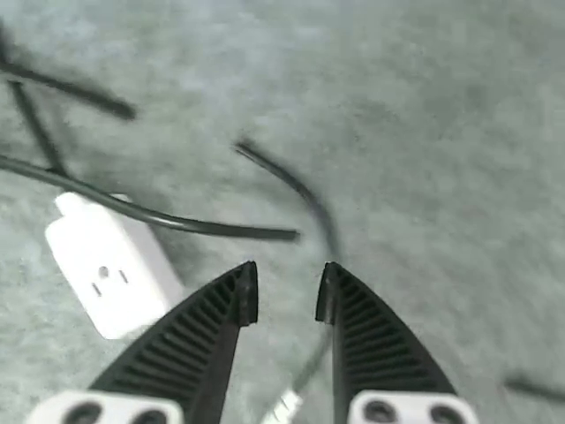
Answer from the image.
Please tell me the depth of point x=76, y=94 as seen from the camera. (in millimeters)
Its depth is about 145 millimeters.
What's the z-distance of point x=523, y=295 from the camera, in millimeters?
I'd say 172 millimeters.
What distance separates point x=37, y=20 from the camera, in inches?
Looks like 5.5 inches.
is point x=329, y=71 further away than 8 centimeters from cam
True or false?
True.
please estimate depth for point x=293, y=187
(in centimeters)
15.8 centimeters, roughly.
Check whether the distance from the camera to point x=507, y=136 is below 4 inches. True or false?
False.
